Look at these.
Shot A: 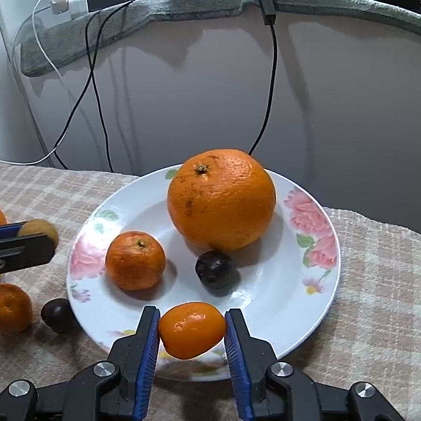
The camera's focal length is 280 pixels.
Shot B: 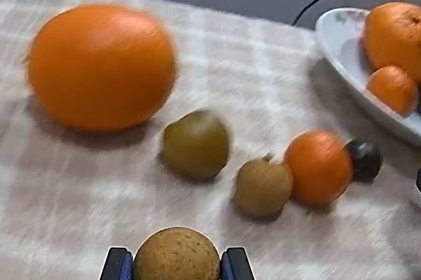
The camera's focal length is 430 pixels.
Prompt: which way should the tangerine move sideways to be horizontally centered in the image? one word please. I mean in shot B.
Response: right

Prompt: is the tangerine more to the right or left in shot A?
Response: left

